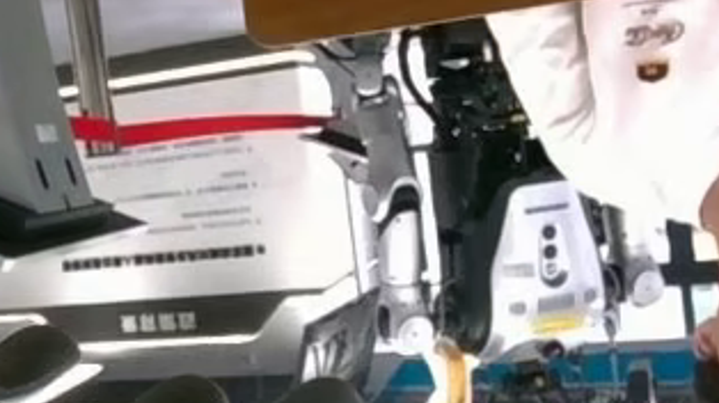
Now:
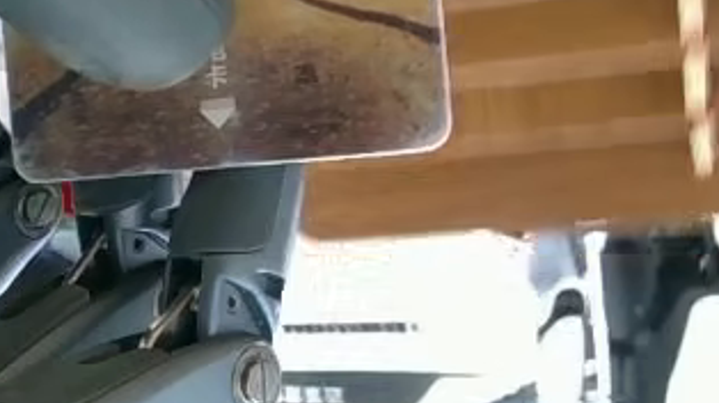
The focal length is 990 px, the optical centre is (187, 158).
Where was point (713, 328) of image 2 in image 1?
[527, 212]
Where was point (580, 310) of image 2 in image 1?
[414, 204]
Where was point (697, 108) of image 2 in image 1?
out of view
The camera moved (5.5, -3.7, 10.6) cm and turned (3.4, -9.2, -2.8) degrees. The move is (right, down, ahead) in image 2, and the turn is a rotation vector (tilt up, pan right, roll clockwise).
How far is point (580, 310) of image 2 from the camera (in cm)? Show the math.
In image 1: (414, 204)
Lens distortion: small
Corrected for the turn = (414, 204) rotated by (-3.4, 9.2, 2.8) degrees = (587, 283)
Shift in y = 283 - 310 = -27 px
Pixels from centre = 283 - 158 = 125 px
Depth = (focal length * move down - pixels from centre * move ahead) / shift = (990 * (-3.7) - 125 * 10.6) / (-27) = (-3663 - 1325) / (-27) = -4988 / (-27) = 184.7 cm
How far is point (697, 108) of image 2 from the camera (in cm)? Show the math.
In image 1: out of view, so can't triangulate
Depth ≈ 18.0 cm
